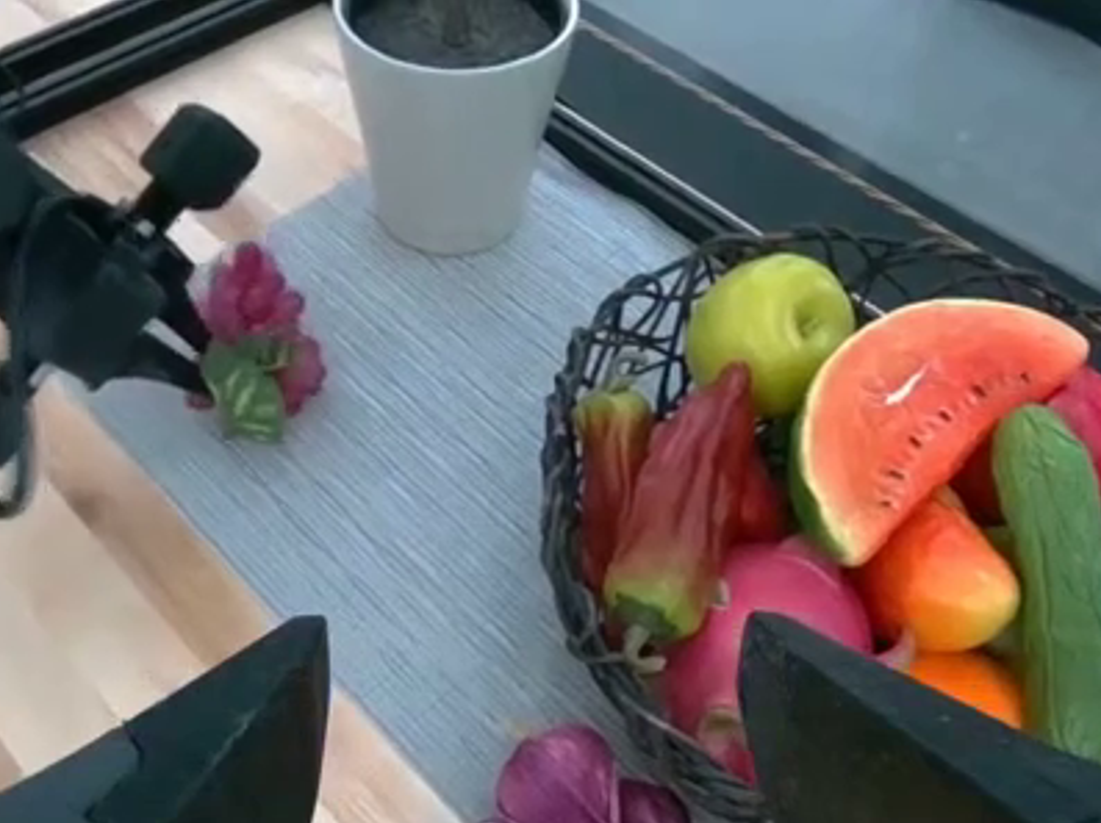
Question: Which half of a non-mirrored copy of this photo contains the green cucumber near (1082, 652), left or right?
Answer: right

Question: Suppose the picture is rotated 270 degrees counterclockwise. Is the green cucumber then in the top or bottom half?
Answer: bottom

